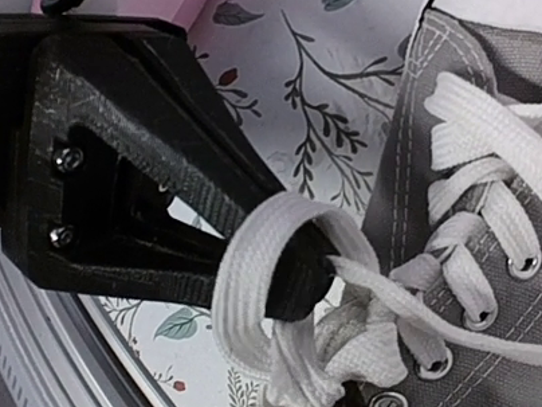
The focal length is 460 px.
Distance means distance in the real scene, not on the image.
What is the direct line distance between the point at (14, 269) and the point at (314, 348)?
322 millimetres
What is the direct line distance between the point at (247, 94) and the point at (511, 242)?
142 millimetres
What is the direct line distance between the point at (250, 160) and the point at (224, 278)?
29 millimetres
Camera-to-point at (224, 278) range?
86 millimetres
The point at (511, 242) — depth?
91 millimetres
